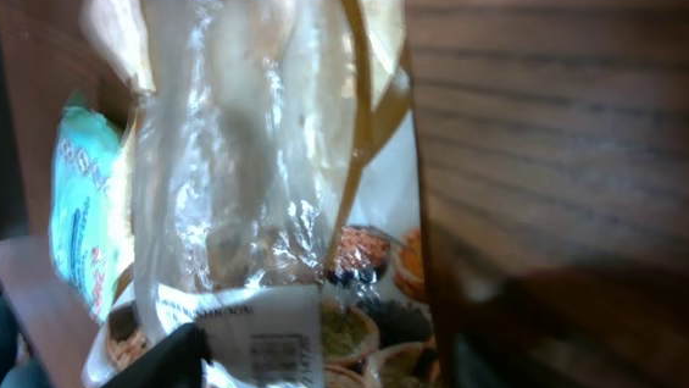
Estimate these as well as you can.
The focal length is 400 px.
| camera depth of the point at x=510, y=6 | 7.7 centimeters |
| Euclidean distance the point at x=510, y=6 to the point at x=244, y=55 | 7.1 centimeters |
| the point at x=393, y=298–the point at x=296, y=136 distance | 4.8 centimeters |
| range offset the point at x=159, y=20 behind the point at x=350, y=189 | 3.2 centimeters |
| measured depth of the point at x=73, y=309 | 33.7 centimeters |
